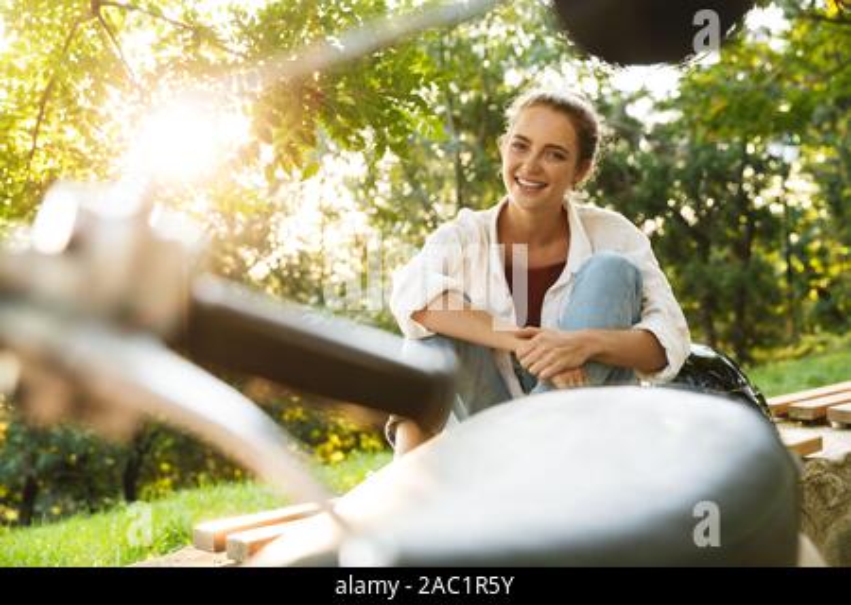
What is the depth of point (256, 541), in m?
1.896
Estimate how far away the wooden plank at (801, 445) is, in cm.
248.6
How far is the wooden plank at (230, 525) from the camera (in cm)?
208.2
